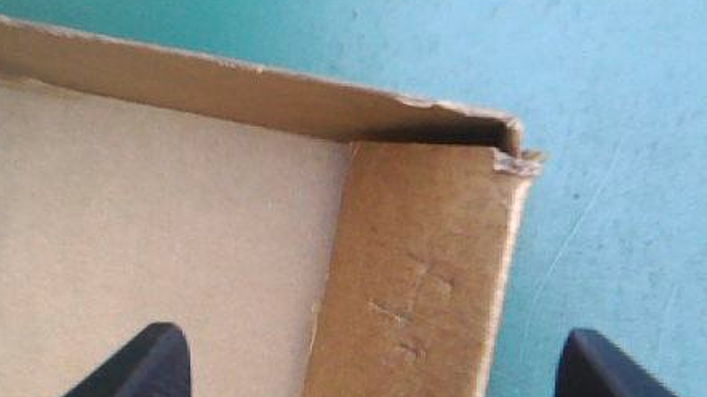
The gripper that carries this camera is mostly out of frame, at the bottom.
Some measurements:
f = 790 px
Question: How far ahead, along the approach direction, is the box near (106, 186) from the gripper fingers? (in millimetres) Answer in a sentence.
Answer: Along the gripper's pointing direction, the box near (106, 186) lies ahead of the fingertips by 189 millimetres.

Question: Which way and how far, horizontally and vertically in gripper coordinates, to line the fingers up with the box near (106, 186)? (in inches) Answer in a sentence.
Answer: Aligning the claw with the box near (106, 186) in the tool frame takes 4.1 inches left and 1.7 inches down.

